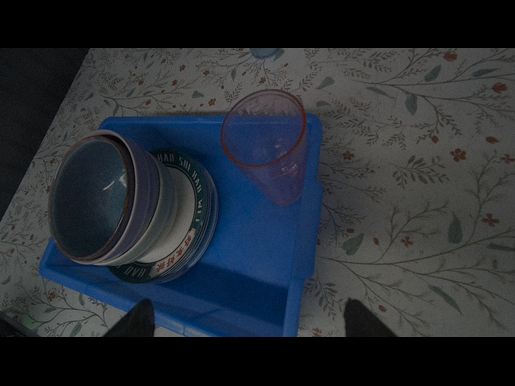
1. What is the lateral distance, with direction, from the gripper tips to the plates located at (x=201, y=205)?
6.8 cm left.
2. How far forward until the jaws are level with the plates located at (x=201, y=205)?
21.4 cm.
